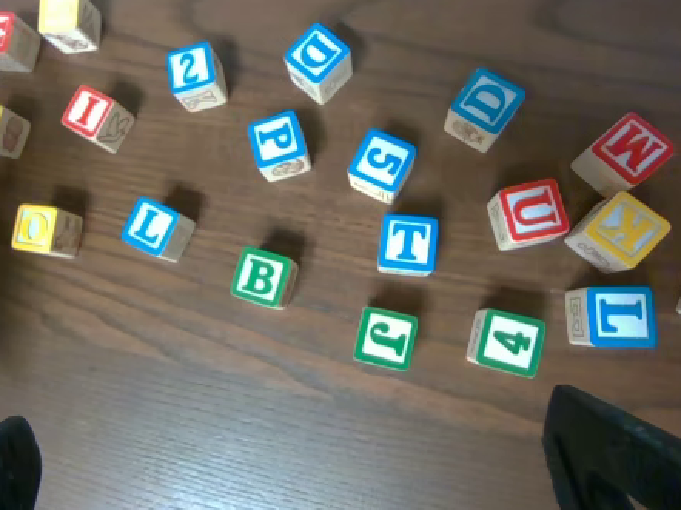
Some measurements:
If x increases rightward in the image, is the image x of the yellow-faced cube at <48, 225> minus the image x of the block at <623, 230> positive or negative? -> negative
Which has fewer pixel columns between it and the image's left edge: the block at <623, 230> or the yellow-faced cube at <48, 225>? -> the yellow-faced cube
